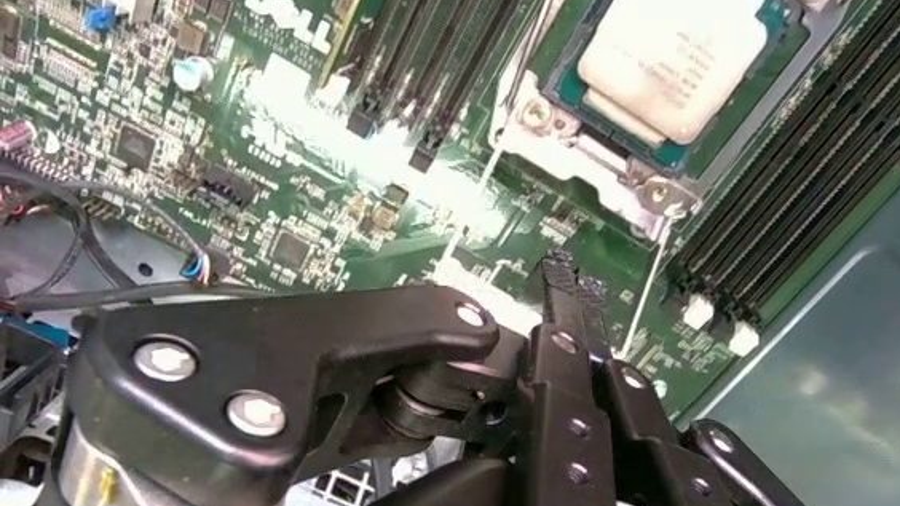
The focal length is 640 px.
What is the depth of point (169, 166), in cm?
21.1
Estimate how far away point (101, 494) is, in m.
0.071
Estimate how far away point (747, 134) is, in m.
0.196
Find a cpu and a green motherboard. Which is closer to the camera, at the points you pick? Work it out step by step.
Cpu: at (682, 45), depth ≈ 17.8 cm
Green motherboard: at (302, 176), depth ≈ 21.1 cm
Comparison: 17.8 < 21.1
Answer: cpu
